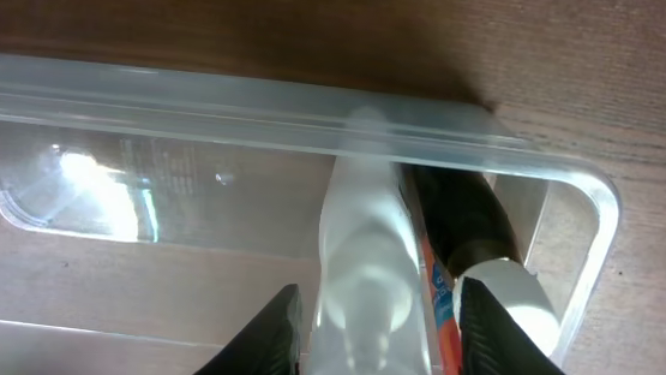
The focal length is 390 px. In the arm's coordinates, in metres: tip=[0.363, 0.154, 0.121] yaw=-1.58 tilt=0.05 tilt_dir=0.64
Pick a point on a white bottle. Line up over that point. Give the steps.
White bottle: at (366, 262)
Going straight down, the gripper lands at: (367, 271)
Gap right in the picture ≈ -0.001 m
Gap up in the picture ≈ 0.001 m
Picture right, in the arm's axes = (cos(yaw), sin(yaw)) = (cos(-1.58), sin(-1.58)) = (-0.009, -1.000)
Picture up, in the arm's axes = (-sin(yaw), cos(yaw)) = (1.000, -0.009)
Move = gap right × picture right + gap up × picture up = -0.001 × (-0.009, -1.000) + 0.001 × (1.000, -0.009) = (0.001, 0.001) m
Target = tip + move = (0.363, 0.154) + (0.001, 0.001) = (0.364, 0.155) m
Length of the move = √(0.001² + 0.001²) = 0.001 m
Lined up before the move (within 0.02 m)? 0.001 < 0.02, so yes
